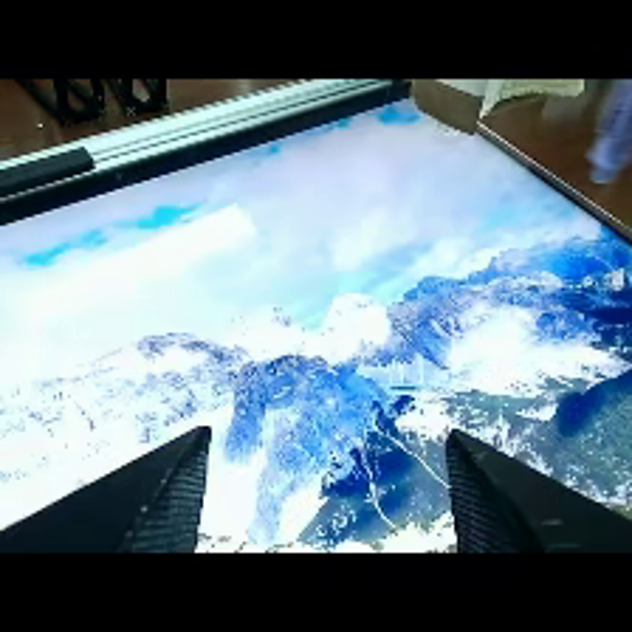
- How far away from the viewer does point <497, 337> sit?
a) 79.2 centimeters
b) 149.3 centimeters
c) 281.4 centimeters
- a)
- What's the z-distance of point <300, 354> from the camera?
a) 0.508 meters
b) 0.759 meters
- b)
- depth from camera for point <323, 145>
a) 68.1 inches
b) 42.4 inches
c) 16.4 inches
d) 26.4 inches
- b)
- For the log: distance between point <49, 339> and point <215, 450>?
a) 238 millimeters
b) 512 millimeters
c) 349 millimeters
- a)
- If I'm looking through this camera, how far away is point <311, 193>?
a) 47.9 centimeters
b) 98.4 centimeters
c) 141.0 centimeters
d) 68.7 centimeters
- b)
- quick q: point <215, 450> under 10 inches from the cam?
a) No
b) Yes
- a)
